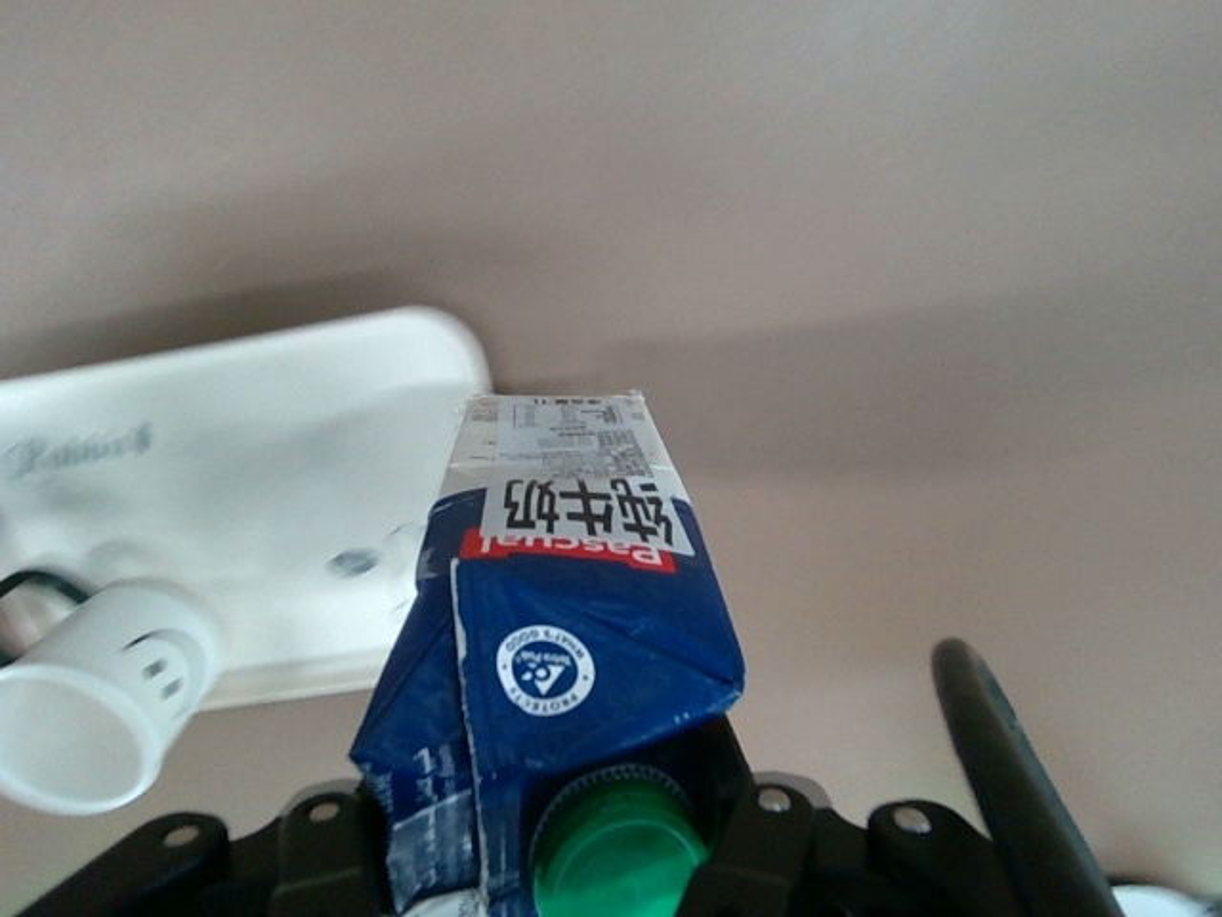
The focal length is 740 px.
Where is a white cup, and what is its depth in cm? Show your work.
Position in the image: (96, 705)
Edges: (28, 653), (171, 741)
Size in pixels = √((171 - 28)² + (741 - 653)²) = 168 px
Physical size ≈ 8.3 cm
Depth = focal length · physical size / size in pixels = 740 · 8.3 / 168 = 36.6 cm
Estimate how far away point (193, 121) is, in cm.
34.0
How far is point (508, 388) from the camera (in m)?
0.39
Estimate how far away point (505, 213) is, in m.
0.36
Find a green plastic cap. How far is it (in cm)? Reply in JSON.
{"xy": [617, 841], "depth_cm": 12.4}
